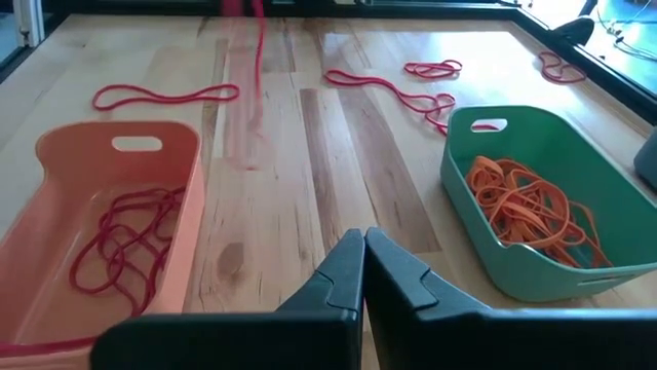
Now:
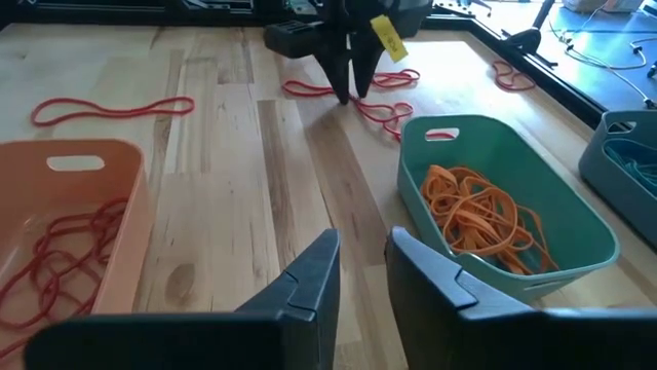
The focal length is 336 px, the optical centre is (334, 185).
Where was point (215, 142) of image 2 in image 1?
[260, 128]
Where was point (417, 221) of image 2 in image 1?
[461, 212]
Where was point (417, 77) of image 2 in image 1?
[459, 68]
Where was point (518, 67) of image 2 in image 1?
[568, 58]
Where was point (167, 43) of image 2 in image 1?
[213, 33]
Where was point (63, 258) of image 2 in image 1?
[125, 232]
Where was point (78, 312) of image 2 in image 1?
[141, 282]
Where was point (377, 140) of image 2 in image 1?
[419, 131]
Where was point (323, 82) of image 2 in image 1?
[364, 72]
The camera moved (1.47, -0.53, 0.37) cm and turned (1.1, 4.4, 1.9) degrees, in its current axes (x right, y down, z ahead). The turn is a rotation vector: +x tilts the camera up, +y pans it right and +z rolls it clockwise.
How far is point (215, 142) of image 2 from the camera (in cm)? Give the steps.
Match in image 1: (260, 128)
Lens distortion: small
Corrected for the turn = (260, 128) rotated by (-1.1, -4.4, -1.9) degrees = (231, 136)
Disparity in x = 231 − 215 = 16 px
Pixels from centre = 231 − 334 = -103 px
Depth = (focal length × move right − pixels from centre × move ahead) / disparity = (336 × 1.47 − (-103) × 0.37) / 16 = (493.92 − (-38.11)) / 16 = 532.03 / 16 = 33.3 cm
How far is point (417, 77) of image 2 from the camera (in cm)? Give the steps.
Match in image 1: (459, 68)
Lens distortion: small
Corrected for the turn = (459, 68) rotated by (-1.1, -4.4, -1.9) degrees = (426, 74)
Disparity in x = 426 − 417 = 9 px, too small to triangulate
Depth ≈ 45.9 cm
